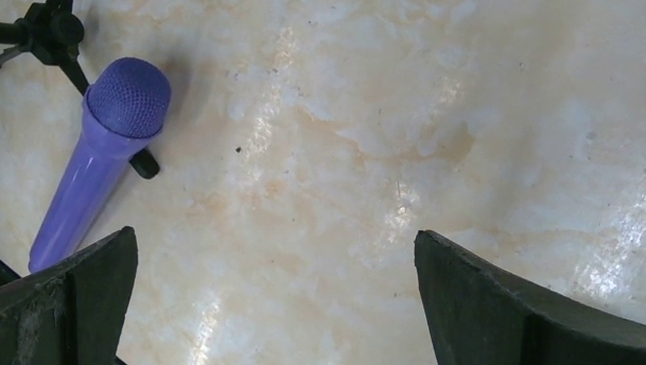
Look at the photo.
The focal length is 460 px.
The z-distance from the camera to the spot at x=468, y=316 is 11.0 centimetres.
From the camera's viewpoint, the farther of the spot at x=41, y=144 and the spot at x=319, y=167 is the spot at x=41, y=144.
The real-world distance between the spot at x=55, y=92 and the spot at x=468, y=316 is approximately 36.7 centimetres.
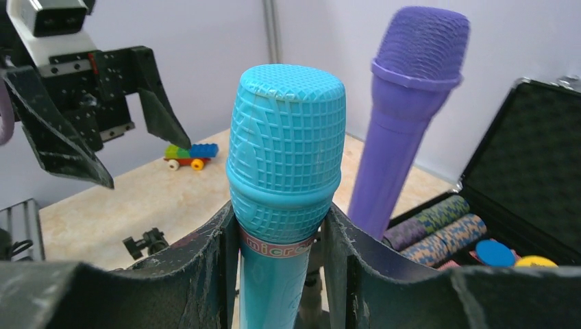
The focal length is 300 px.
The z-distance from the camera to the spot at x=419, y=168 is 68.4 centimetres.
From the camera's viewpoint, the farther of the spot at x=484, y=192 and the spot at x=208, y=210 is the spot at x=208, y=210.
The real-world distance between the spot at x=514, y=44 and the spot at x=364, y=24 is approximately 29.9 centimetres.
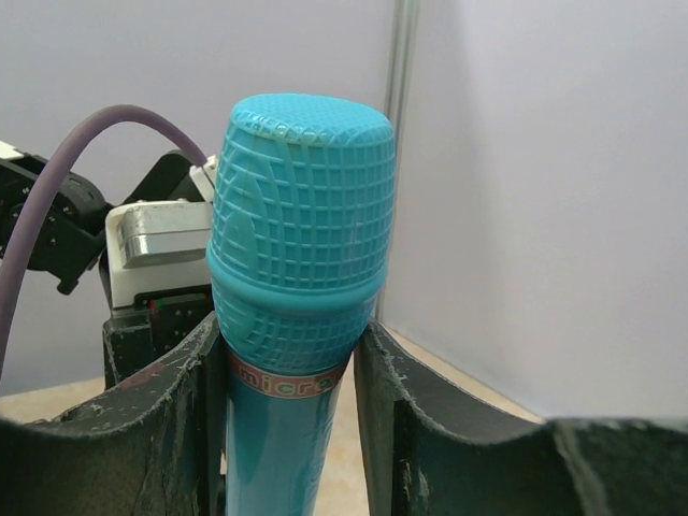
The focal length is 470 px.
The z-distance from the camera to the spot at x=386, y=163 is 10.0 centimetres.
From the camera's viewpoint, the farther of the spot at x=51, y=40 and the spot at x=209, y=261 is the spot at x=51, y=40.
The real-world distance between the spot at x=565, y=87 and the spot at x=51, y=40 is approximately 68.4 centimetres.
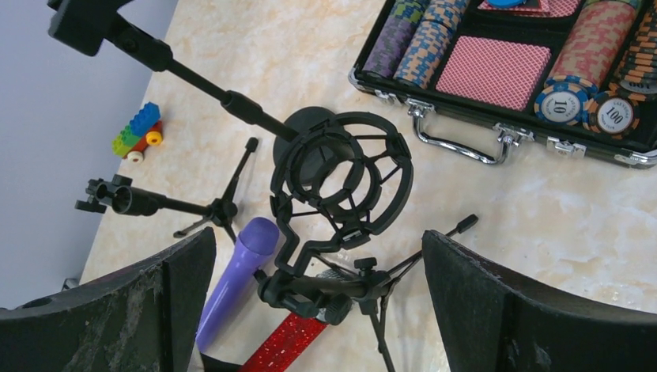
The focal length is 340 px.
The z-distance from the camera to the spot at x=326, y=189 is 43.6 centimetres.
From the camera's viewpoint, the farther of the spot at x=62, y=351 and the spot at x=377, y=210 is the spot at x=377, y=210.
The real-world distance between the spot at x=250, y=234 and the spot at x=326, y=189 is approximately 10.9 centimetres.
